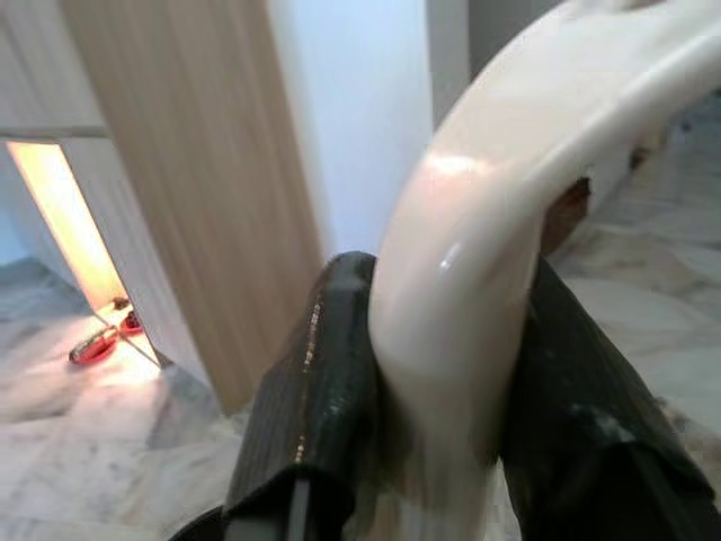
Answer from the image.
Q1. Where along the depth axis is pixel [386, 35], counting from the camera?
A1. ~87.0 cm

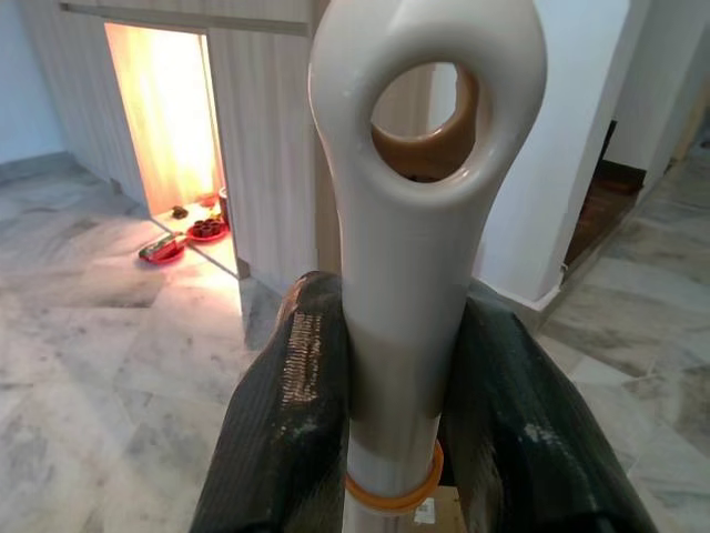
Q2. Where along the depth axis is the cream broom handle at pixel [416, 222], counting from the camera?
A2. ~6.0 cm

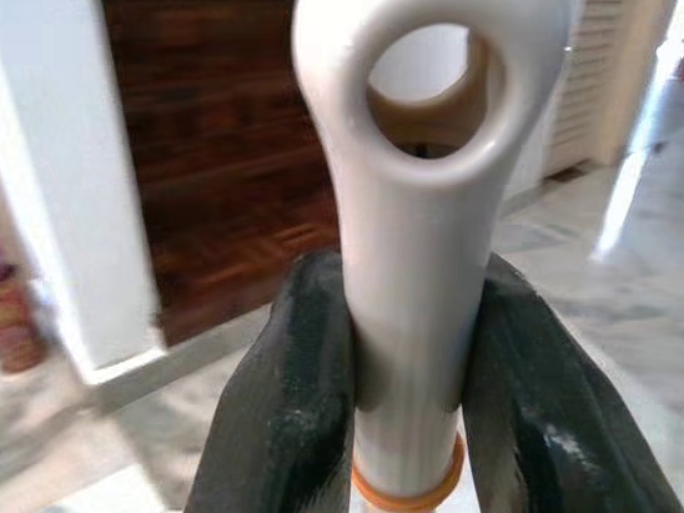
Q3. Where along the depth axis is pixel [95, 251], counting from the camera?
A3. ~89.4 cm

